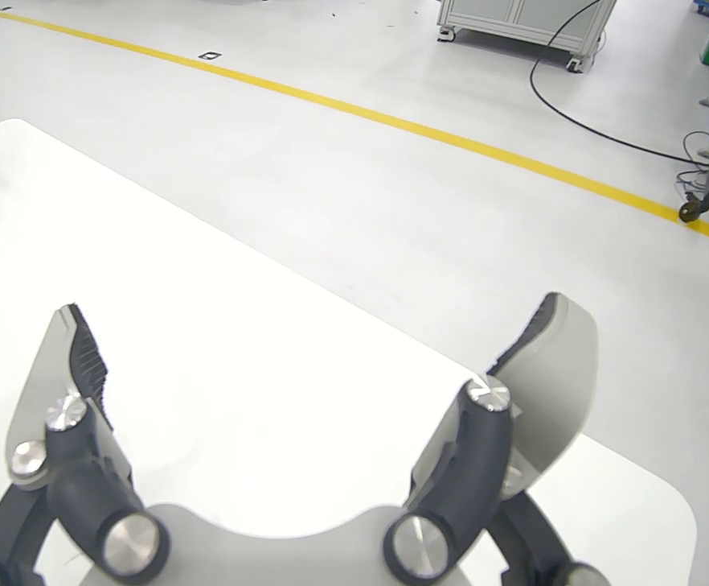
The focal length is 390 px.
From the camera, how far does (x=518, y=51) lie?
2561 millimetres

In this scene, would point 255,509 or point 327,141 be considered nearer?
point 255,509

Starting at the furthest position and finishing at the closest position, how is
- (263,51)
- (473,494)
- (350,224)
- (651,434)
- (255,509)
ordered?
(263,51) > (350,224) > (651,434) > (255,509) > (473,494)

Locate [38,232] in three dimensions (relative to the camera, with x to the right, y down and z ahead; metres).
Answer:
(-0.382, -0.073, 0.408)

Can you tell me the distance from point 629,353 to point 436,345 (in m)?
0.554

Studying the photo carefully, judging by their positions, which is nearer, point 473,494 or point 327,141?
point 473,494

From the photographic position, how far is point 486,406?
79 mm

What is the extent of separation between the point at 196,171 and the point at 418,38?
6.431ft

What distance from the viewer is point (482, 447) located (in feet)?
0.242

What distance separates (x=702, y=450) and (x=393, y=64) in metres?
2.240

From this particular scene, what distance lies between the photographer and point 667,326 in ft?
4.039

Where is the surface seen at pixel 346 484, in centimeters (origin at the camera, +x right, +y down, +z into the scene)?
(-0.6, 14.4, 29.6)

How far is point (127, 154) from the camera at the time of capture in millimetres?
1468

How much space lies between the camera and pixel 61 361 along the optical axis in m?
0.084

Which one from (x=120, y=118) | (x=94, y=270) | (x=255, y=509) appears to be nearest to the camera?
(x=255, y=509)

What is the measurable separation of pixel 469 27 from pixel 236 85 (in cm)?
151.0

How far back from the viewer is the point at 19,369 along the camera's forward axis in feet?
1.032

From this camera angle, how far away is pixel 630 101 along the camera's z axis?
223.1 centimetres

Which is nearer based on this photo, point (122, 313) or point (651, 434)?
point (122, 313)

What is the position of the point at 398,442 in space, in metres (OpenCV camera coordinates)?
(0.035, 0.119, 0.318)

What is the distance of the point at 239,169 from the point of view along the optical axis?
1498 mm

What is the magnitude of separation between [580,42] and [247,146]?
6.716ft

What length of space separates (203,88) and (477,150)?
141.3cm
